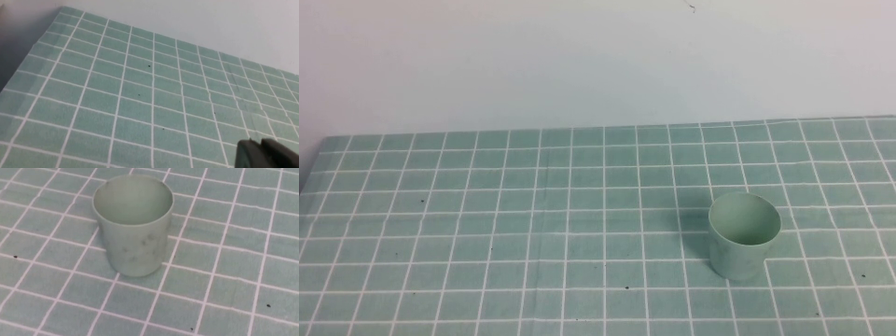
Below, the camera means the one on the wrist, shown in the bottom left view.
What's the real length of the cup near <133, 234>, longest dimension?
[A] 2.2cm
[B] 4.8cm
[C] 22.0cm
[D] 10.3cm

D

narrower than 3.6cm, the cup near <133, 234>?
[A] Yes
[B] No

B

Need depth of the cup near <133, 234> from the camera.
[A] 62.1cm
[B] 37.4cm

B

